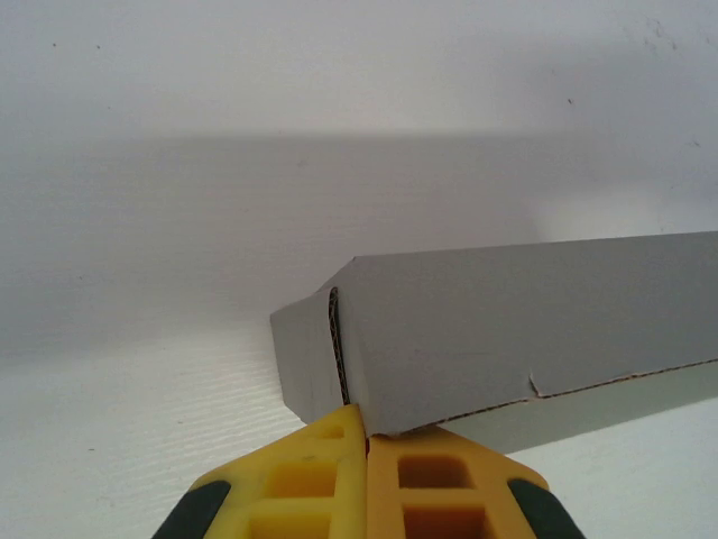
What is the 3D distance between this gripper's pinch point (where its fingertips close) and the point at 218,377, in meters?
0.10

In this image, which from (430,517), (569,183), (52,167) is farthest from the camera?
(569,183)

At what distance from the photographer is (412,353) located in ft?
0.27

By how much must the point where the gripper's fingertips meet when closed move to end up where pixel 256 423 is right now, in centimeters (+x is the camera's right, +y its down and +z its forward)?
(-4.2, 2.8, 8.4)

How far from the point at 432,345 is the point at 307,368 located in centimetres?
5.3

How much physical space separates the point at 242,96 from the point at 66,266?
101 millimetres

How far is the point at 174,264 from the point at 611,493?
0.24 meters

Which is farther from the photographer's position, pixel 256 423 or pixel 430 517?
pixel 256 423

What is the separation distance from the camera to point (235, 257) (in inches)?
7.25

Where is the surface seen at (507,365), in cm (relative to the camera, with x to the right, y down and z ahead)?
(2.9, 1.8, 8.4)

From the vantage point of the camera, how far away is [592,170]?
25.1cm

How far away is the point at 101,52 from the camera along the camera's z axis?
0.18m

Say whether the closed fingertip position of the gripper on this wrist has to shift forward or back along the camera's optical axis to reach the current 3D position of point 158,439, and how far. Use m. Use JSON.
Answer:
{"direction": "forward", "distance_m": 0.073}

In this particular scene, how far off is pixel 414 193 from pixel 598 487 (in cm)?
17.4

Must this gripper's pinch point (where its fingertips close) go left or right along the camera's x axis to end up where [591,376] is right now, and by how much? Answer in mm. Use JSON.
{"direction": "right", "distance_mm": 46}

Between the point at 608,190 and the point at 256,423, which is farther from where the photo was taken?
the point at 608,190

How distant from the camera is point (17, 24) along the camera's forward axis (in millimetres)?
171

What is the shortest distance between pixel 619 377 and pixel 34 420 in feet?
0.60

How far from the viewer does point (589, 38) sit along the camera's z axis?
0.867 ft

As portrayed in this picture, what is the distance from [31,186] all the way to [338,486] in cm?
17.0

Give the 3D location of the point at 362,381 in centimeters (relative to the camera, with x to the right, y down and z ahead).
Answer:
(0.1, 2.0, 8.0)

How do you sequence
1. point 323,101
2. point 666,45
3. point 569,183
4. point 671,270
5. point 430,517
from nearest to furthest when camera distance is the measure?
point 430,517, point 671,270, point 323,101, point 569,183, point 666,45

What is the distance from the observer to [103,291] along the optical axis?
16.8 cm

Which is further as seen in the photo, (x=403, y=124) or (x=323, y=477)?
(x=403, y=124)

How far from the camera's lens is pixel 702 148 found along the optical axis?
11.08 inches

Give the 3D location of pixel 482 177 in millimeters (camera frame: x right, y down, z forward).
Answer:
(66, -47, 227)

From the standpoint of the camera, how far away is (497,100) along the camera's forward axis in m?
0.24
